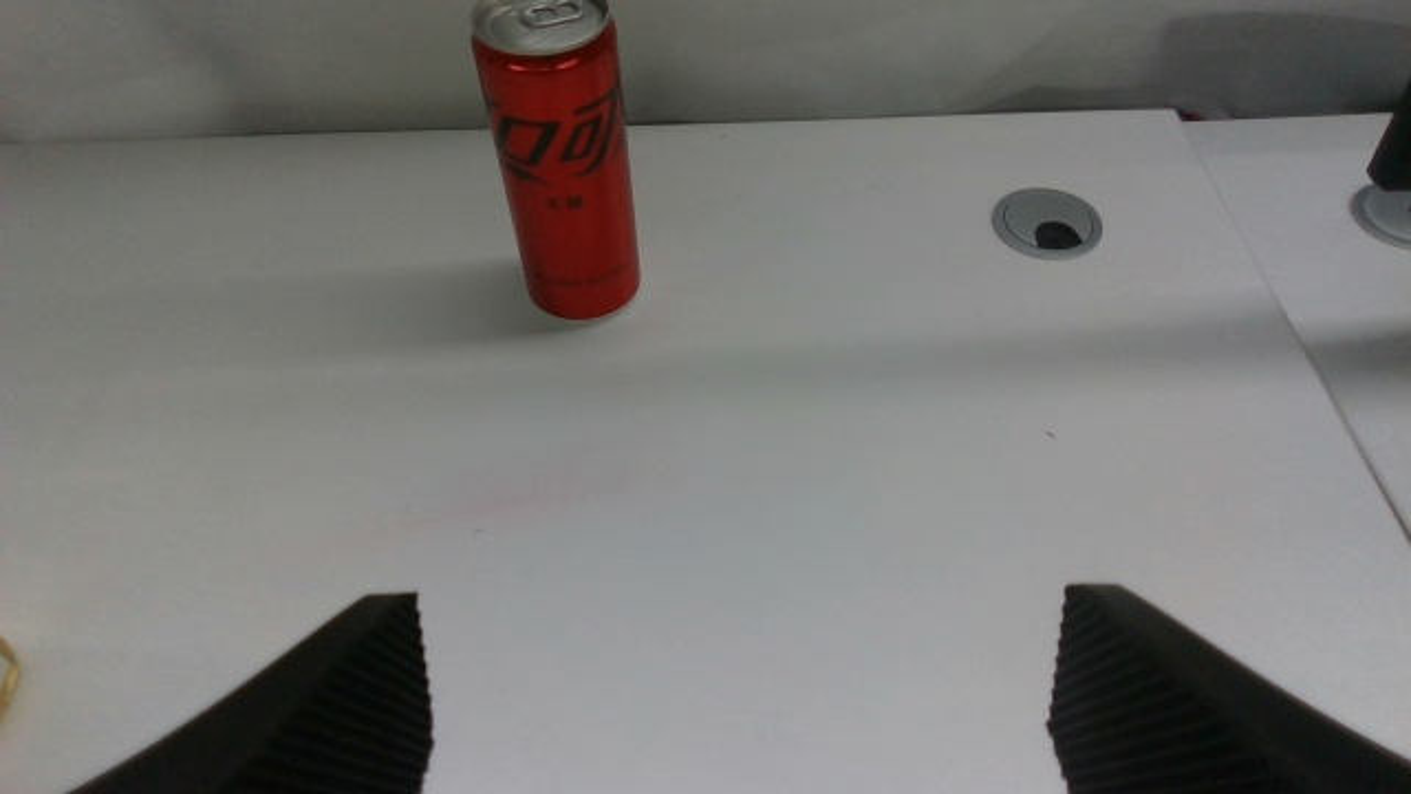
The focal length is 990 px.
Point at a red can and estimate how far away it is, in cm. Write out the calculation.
Pixel: (558, 153)
Opposite edges: (498, 164), (627, 150)
Span in the image = √((627 − 498)² + (164 − 150)²) = 130 px
Actual span ≈ 5.5 cm
Distance from the camera = focal length × actual span / span in the image = 990 × 5.5 / 130 = 41.9 cm
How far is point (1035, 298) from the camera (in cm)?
49.5
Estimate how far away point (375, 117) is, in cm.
61.2
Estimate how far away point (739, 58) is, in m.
0.60
